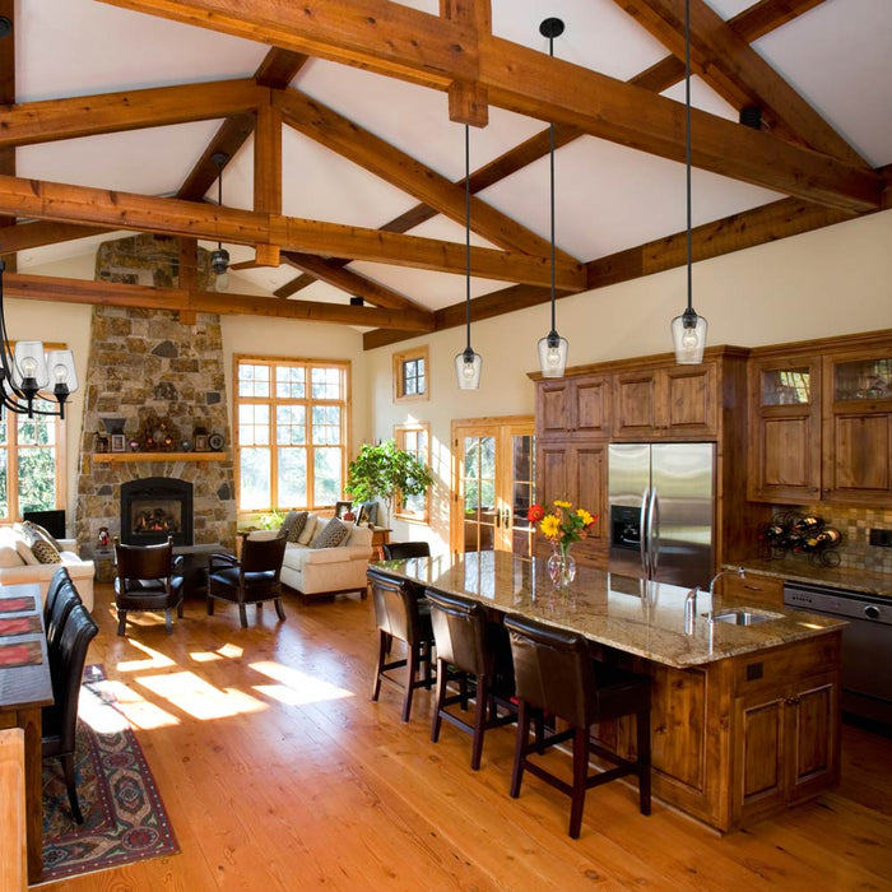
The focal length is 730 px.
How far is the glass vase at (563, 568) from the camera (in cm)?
426.6
